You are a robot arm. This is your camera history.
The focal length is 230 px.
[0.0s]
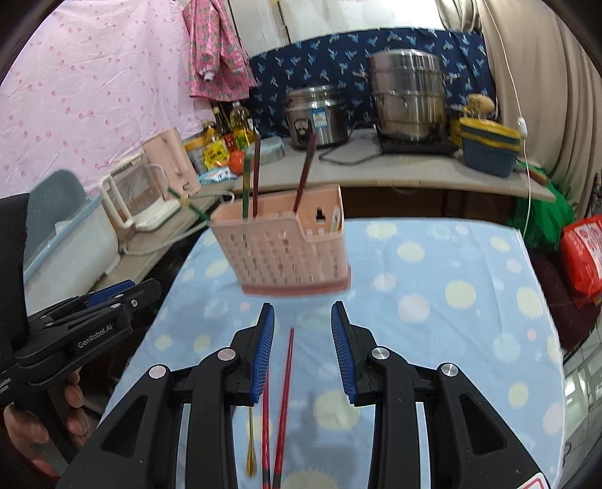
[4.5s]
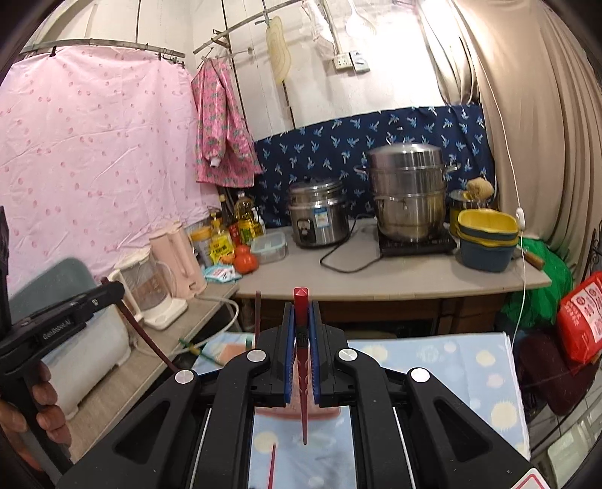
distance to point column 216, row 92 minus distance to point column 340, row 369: 81.9 cm
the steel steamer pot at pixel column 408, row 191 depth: 65.2 cm
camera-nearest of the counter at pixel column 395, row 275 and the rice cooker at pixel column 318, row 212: the counter
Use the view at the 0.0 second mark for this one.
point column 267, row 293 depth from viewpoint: 37.3 cm
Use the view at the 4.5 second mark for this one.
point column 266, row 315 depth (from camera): 92.9 cm
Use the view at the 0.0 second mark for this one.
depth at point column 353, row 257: 39.8 cm
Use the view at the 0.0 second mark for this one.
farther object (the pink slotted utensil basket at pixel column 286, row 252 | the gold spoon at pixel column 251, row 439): the pink slotted utensil basket
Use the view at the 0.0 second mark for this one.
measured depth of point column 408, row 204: 68.7 cm
